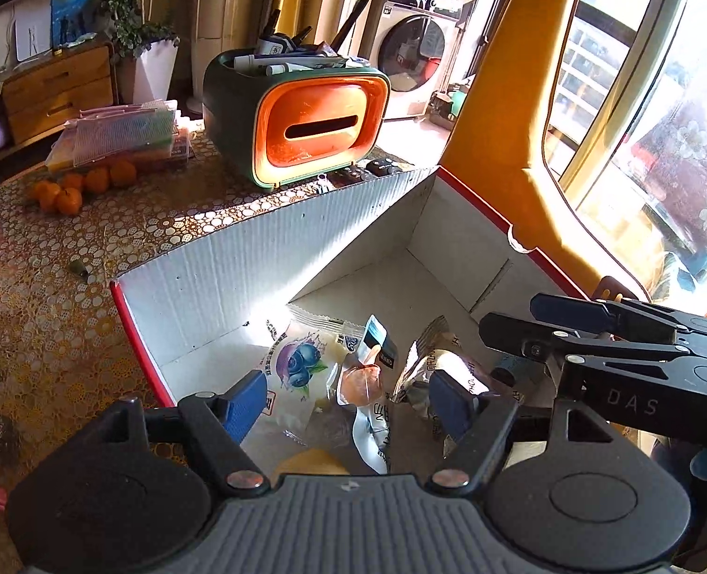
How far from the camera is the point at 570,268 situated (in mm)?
569

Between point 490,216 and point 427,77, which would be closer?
point 490,216

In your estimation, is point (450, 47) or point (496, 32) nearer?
point (496, 32)

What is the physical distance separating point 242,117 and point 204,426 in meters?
0.32

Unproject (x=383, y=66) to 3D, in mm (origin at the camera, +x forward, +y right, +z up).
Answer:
(1538, 160, 1131)

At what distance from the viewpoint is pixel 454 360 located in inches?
9.70

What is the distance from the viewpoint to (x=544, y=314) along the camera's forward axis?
189 mm

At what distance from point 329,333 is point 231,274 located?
80 millimetres

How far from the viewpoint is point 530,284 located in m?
0.27

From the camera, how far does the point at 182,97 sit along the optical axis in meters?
1.44

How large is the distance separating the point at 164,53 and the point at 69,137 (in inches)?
48.11

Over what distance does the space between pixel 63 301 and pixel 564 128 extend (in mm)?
2716

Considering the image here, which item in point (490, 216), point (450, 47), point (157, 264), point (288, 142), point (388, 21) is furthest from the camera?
point (450, 47)

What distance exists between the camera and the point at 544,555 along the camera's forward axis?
0.04 m

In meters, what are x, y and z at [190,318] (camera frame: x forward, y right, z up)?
(0.229, -0.115, -0.022)

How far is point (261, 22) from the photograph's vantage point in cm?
113.4

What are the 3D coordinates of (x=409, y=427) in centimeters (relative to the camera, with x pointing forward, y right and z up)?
(23.8, 4.1, -10.2)

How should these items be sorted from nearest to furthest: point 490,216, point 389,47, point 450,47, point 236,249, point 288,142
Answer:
point 236,249 → point 490,216 → point 288,142 → point 389,47 → point 450,47

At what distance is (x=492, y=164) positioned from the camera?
1.933 feet

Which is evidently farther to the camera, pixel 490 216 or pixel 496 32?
pixel 496 32

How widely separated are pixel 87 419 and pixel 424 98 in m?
2.26

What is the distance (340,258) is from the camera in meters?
0.31
